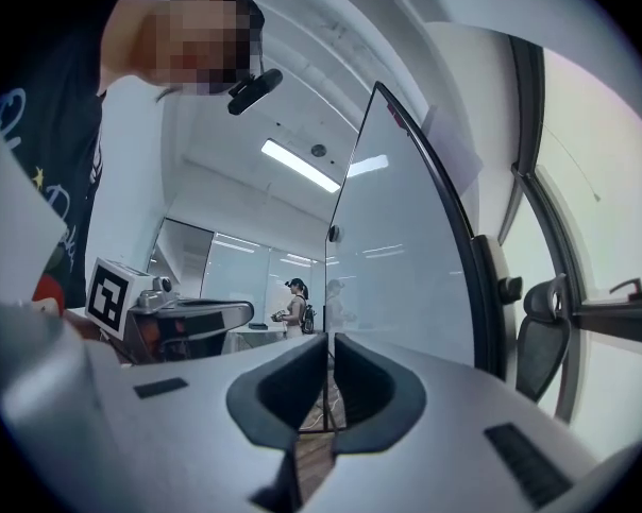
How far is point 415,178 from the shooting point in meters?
0.240

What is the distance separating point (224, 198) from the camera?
2749 mm

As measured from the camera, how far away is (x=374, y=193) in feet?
1.369

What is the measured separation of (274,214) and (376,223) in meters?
3.275

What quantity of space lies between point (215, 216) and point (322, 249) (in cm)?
250.2

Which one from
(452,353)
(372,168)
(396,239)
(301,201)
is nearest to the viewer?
(452,353)

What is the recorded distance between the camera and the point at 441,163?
0.584 feet

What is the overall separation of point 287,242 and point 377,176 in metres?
3.227

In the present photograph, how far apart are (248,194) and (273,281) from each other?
1.866 meters

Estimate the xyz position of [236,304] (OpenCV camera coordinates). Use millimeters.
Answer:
(-107, 60, 186)

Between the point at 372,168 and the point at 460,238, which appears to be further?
the point at 372,168

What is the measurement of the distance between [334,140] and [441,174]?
2504 millimetres

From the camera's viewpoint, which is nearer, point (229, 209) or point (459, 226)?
point (459, 226)

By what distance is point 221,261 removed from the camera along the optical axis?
8.740 ft

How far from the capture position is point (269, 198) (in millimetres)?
3303

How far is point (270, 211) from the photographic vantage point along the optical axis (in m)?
3.303

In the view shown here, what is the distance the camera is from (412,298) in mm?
246

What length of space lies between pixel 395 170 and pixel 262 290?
3152mm

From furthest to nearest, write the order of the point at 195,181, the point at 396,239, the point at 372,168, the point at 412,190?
the point at 195,181 → the point at 372,168 → the point at 396,239 → the point at 412,190

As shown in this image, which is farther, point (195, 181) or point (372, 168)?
point (195, 181)

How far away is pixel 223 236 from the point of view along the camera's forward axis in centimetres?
273.8

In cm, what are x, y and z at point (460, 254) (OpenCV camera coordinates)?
(16.4, -0.2, 15.1)

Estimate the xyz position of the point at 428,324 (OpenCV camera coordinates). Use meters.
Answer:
(0.160, 0.102, 0.200)
